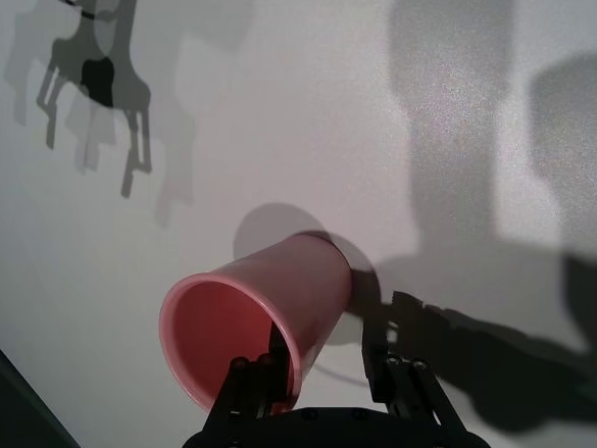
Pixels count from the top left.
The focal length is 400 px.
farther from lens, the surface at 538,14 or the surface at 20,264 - the surface at 20,264
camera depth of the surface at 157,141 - 259 millimeters
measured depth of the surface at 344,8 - 185 millimeters
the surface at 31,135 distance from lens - 319 millimeters
